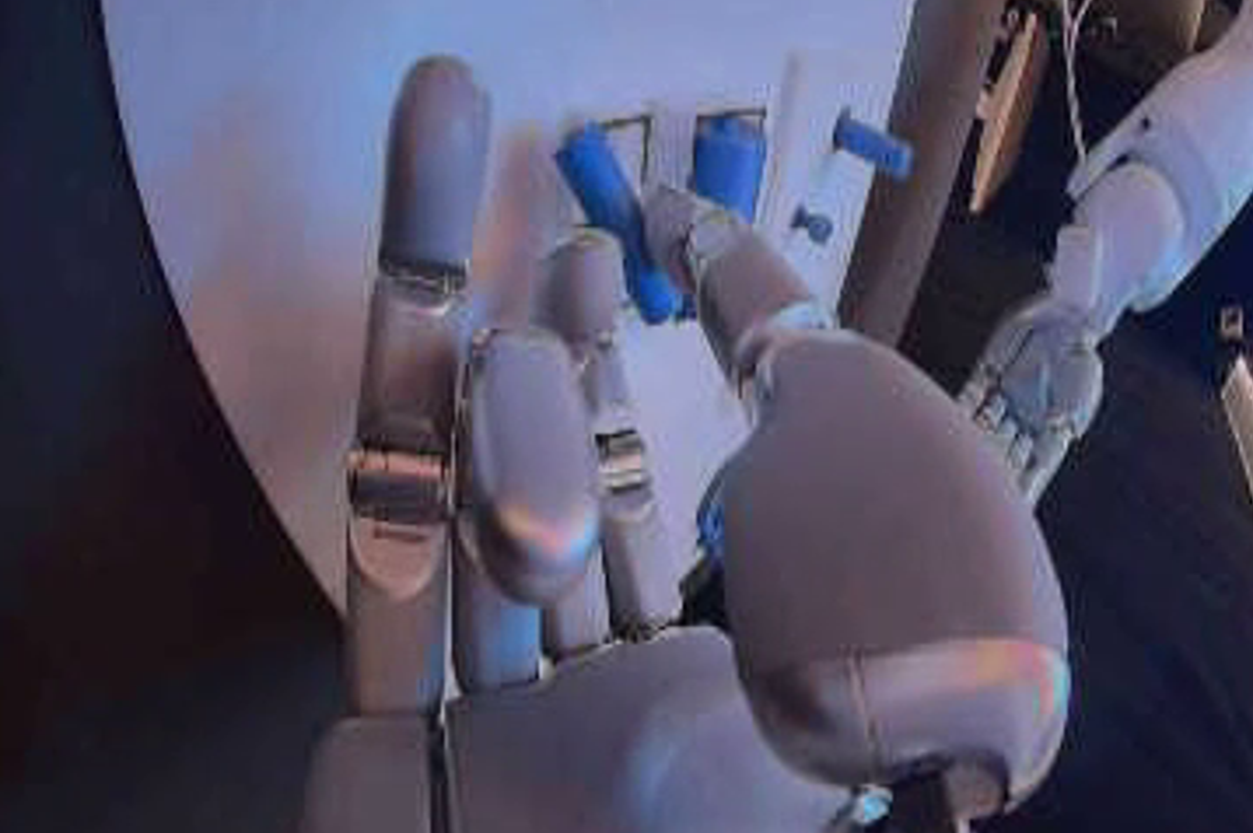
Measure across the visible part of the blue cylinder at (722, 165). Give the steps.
True size: about 2.3 cm
Endpoints: (694, 161), (760, 172)
Size in the image = sqrt((760 - 694)^2 + (172 - 161)^2) = 67 px
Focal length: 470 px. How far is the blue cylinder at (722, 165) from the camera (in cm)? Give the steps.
Depth = focal length * true size / size in the image = 470 * 2.3 / 67 = 16.1 cm
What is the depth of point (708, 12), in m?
0.15
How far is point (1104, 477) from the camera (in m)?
1.27
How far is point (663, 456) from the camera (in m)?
0.26
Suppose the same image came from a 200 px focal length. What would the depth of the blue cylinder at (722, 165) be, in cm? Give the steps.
Depth = focal length * true size / size in the image = 200 * 2.3 / 67 = 6.9 cm
